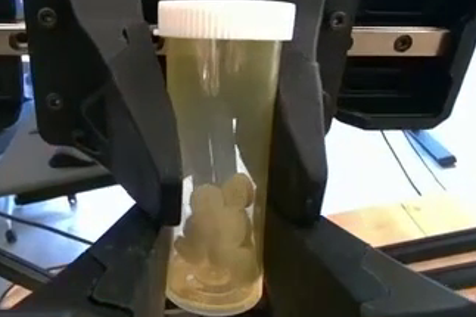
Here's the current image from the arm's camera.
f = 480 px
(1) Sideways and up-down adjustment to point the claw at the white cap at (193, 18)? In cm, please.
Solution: Left 0.6cm, then up 4.3cm
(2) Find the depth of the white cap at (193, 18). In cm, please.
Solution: 9.0cm
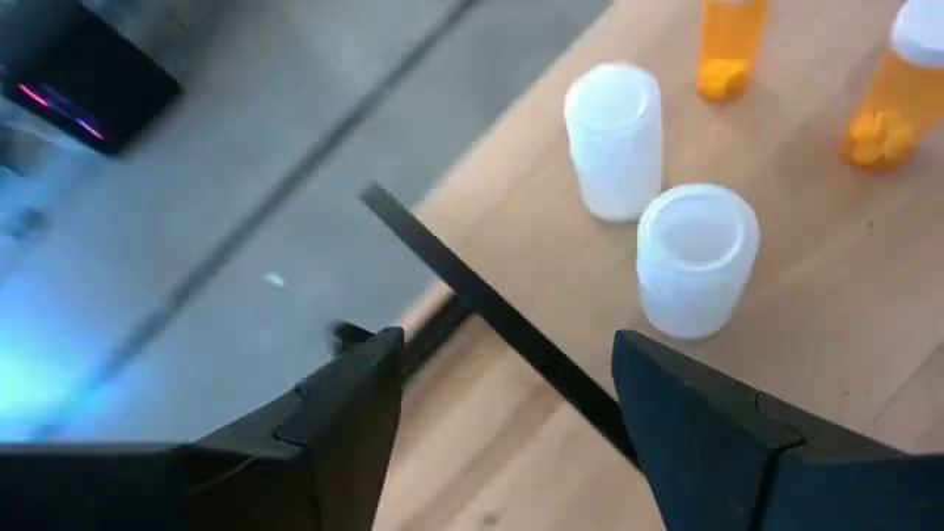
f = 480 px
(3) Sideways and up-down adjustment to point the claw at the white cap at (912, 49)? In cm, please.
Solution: Right 11.6cm, then up 6.8cm
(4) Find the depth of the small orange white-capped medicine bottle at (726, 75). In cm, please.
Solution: 19.8cm
